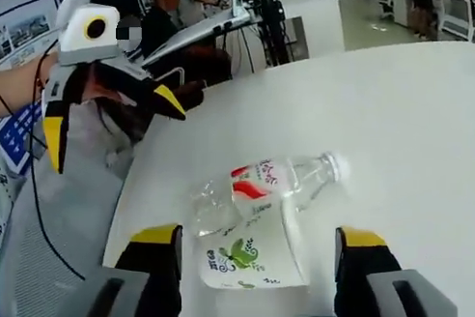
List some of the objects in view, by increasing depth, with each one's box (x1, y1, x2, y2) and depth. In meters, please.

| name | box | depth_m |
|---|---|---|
| white paper cup | [196, 200, 307, 289] | 0.125 |
| clear plastic bottle | [188, 152, 349, 237] | 0.176 |

